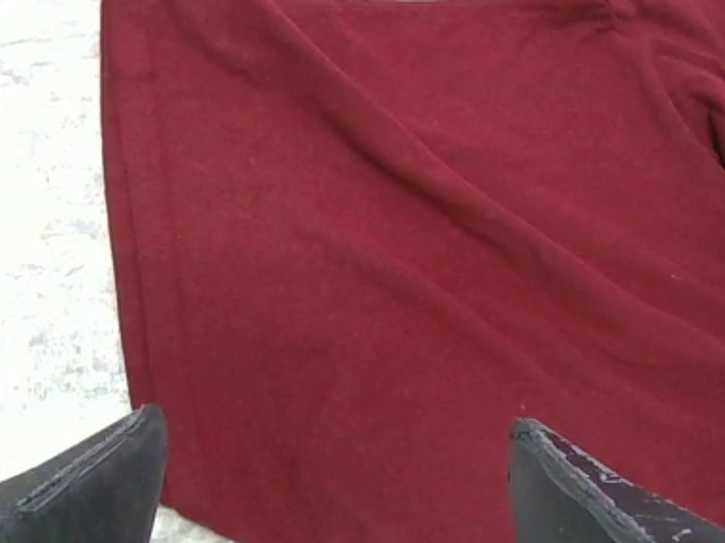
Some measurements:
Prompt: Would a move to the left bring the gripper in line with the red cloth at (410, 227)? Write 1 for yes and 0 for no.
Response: 0

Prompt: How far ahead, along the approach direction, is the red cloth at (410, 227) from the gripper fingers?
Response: About 9.1 inches.

